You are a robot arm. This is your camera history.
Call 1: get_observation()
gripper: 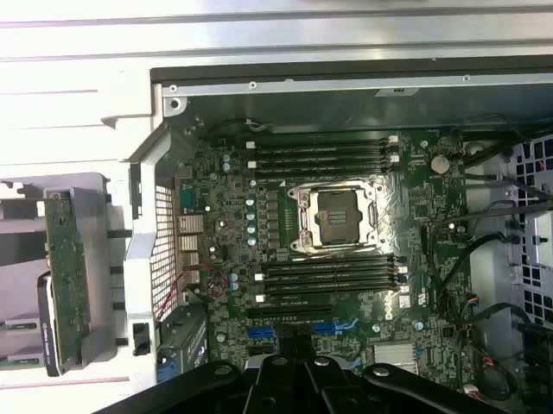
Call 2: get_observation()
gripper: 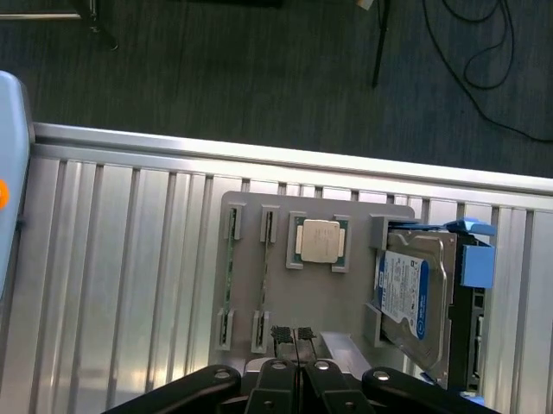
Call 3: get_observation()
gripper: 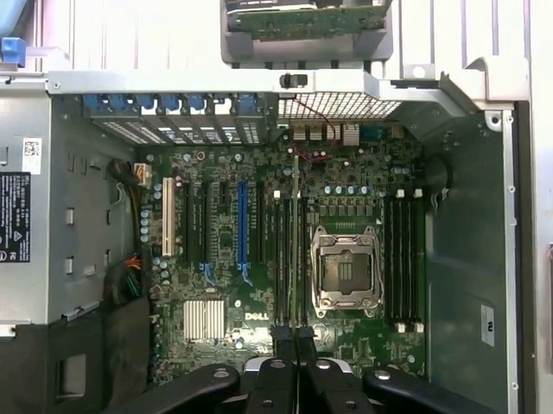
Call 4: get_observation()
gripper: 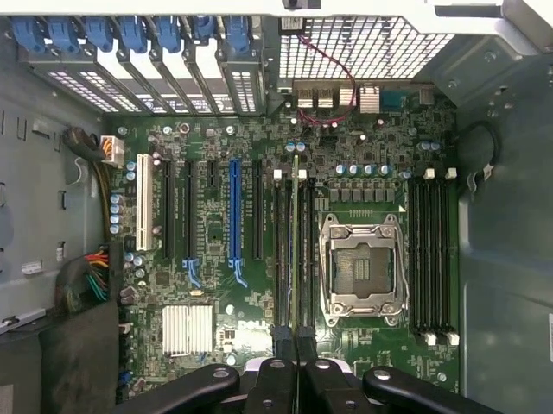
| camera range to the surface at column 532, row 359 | 9.0 inches |
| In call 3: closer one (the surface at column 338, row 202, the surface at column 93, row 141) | The surface at column 93, row 141 |
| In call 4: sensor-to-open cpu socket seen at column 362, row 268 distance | 12.3 inches |
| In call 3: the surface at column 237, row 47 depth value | 15.4 inches |
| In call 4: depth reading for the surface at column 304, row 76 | 10.9 inches |
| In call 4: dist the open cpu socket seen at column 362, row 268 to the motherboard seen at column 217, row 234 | 5.4 inches |
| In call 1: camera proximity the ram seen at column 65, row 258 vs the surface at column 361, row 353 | The ram seen at column 65, row 258 |
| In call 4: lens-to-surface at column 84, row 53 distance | 8.1 inches |
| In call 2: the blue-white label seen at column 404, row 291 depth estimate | 11.1 inches |
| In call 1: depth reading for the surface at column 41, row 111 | 14.8 inches |
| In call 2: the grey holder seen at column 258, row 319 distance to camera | 13.5 inches |
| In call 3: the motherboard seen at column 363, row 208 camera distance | 15.2 inches |
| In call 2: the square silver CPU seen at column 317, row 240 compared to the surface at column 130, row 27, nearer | The square silver CPU seen at column 317, row 240 |
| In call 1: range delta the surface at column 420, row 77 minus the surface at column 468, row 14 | -6.7 inches |
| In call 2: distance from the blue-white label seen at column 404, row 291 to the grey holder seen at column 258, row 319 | 5.7 inches |
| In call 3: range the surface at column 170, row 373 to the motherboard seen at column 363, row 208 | 11.3 inches |
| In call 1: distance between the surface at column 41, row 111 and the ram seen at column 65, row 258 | 7.1 inches |
